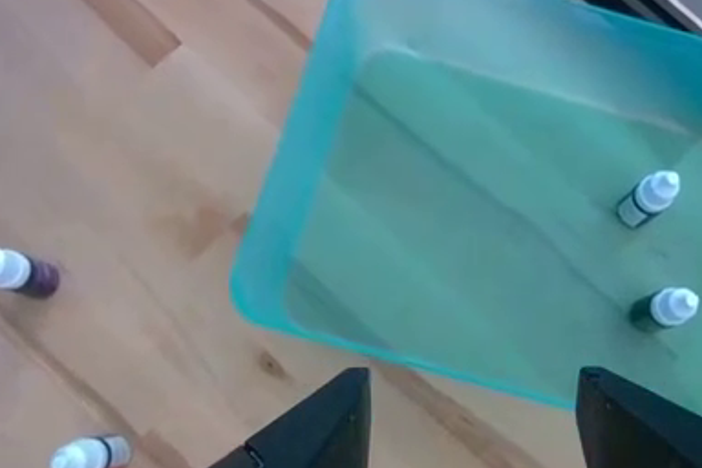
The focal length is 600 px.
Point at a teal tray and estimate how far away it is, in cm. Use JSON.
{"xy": [443, 256], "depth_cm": 31.8}
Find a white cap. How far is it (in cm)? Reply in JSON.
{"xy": [0, 265], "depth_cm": 26.2}
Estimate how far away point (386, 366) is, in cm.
30.6
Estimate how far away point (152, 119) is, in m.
0.322
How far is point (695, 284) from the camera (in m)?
0.324
